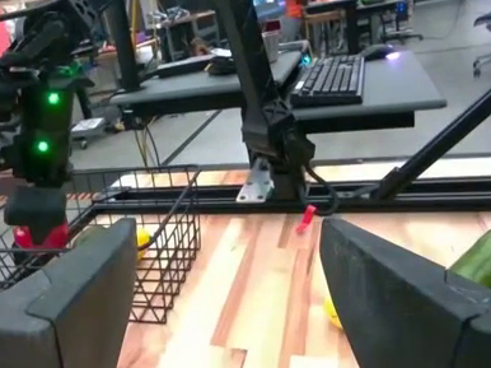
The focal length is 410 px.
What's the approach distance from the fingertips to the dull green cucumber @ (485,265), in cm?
26.1 centimeters
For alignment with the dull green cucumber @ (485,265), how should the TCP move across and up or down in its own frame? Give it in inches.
11.3 inches right, 7.3 inches down
